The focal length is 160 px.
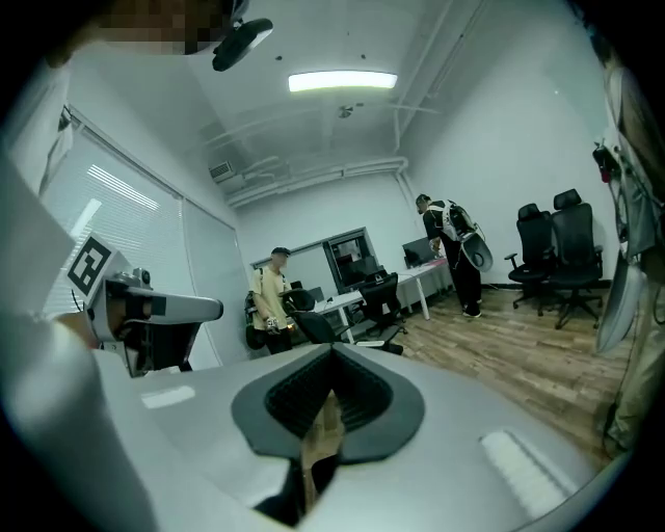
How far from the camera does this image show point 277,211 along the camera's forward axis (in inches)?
109.05

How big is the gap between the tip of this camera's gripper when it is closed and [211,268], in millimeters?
1951

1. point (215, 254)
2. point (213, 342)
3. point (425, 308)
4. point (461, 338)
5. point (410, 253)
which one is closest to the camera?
point (213, 342)

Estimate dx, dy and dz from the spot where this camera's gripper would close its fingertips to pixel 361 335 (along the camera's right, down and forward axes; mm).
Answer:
(497, 1105, 2440)

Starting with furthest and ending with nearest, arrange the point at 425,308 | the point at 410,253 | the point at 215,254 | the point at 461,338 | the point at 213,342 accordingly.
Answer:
the point at 410,253, the point at 425,308, the point at 215,254, the point at 461,338, the point at 213,342

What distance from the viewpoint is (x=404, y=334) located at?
2083 mm

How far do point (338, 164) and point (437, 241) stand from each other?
214.0 cm

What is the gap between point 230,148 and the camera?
194.1cm

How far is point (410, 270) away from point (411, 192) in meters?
1.80

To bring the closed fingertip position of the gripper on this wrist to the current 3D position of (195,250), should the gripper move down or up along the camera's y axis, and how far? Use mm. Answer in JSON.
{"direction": "up", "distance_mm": 224}

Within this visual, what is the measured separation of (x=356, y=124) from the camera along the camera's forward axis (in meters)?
2.26

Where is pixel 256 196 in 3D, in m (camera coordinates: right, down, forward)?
(-1.348, -1.251, 2.485)

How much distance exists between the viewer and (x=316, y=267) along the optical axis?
9.578 ft

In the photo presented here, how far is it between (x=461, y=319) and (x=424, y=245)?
1499 millimetres

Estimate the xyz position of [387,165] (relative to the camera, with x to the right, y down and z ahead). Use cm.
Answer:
(111.0, -207.3, 277.7)

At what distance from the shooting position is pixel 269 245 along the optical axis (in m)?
2.72

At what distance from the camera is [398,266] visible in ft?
9.49

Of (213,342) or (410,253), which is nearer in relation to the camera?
(213,342)

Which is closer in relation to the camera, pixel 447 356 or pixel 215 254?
pixel 447 356

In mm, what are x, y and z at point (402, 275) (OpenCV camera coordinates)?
(1145, 136, 2436)

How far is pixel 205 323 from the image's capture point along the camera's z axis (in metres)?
1.14

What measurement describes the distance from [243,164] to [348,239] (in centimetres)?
247.0

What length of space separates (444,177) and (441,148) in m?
0.53

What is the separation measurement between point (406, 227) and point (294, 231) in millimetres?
2227

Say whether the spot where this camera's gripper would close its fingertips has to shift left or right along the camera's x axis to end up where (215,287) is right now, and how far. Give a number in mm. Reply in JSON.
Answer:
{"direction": "left", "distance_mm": 1271}

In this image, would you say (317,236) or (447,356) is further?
(317,236)

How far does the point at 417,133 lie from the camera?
7.624 feet
